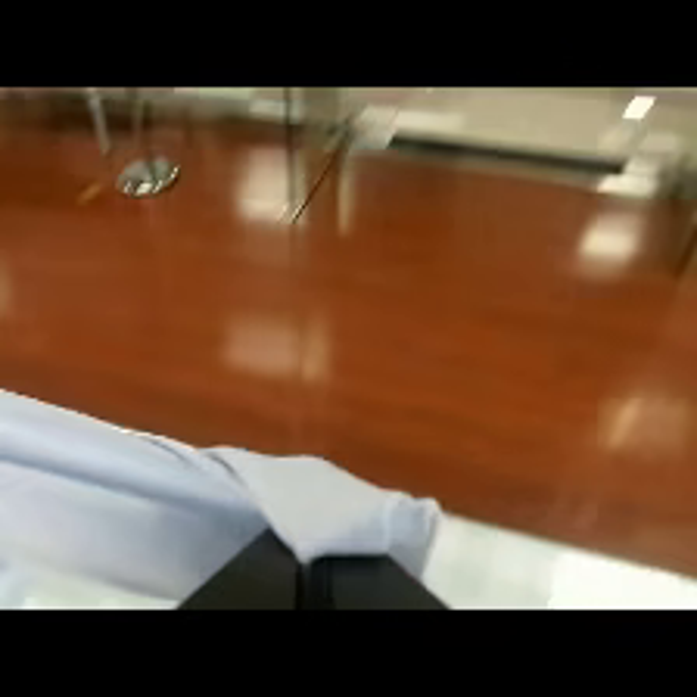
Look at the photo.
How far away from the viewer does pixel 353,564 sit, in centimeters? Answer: 15.1 centimeters
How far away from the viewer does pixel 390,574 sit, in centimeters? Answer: 14.6 centimeters
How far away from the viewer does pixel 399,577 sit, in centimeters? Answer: 14.4 centimeters
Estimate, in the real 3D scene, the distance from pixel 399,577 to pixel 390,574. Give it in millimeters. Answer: 3 millimeters
